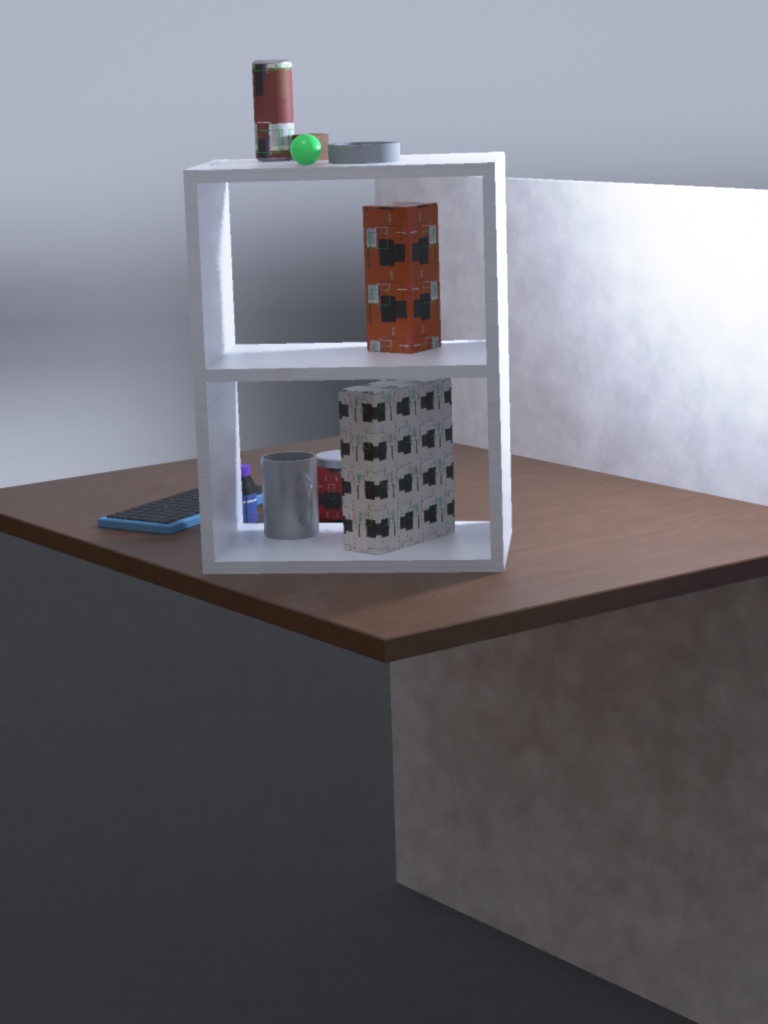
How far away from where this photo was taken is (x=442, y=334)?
3932 mm

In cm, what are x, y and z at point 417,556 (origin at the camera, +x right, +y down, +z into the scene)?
(4.4, 5.9, 302.6)

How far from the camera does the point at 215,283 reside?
306.0cm

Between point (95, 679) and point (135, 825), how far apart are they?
3.673 feet

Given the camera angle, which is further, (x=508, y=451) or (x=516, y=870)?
(x=516, y=870)

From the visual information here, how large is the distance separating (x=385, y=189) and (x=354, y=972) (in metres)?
1.356

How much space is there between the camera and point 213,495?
9.935ft

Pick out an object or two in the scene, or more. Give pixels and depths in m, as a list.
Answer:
- can (273, 109): 3.048 m
- ball (305, 149): 2.934 m

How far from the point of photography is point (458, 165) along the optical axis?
9.490ft

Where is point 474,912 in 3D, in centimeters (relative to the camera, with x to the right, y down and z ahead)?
(16.3, 72.0, 410.5)

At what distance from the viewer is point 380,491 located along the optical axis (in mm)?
3025

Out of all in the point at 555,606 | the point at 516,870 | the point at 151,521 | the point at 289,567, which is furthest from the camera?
the point at 516,870

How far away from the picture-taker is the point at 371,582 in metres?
2.961

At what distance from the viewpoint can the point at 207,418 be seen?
2992 mm

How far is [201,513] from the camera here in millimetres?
3020

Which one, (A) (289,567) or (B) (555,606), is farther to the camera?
(A) (289,567)

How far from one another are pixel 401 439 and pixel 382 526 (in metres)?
0.119

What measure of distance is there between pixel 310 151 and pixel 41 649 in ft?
10.832
